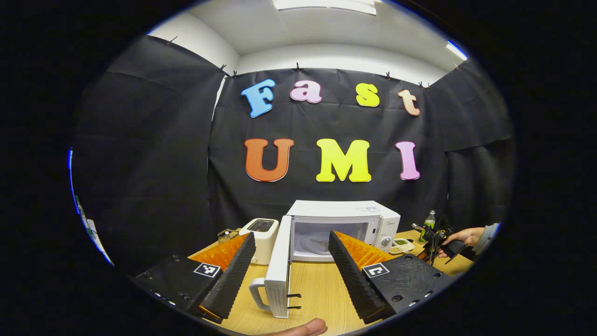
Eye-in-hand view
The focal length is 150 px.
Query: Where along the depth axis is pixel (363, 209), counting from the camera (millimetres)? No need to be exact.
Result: 479
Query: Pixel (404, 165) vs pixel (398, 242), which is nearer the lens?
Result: pixel (398, 242)
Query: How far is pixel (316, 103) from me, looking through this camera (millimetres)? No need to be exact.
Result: 853
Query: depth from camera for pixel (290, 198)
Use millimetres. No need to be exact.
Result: 811
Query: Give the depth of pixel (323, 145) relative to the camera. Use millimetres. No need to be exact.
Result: 833
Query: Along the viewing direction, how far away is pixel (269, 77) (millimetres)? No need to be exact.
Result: 897
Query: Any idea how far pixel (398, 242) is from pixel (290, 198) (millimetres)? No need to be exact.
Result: 643
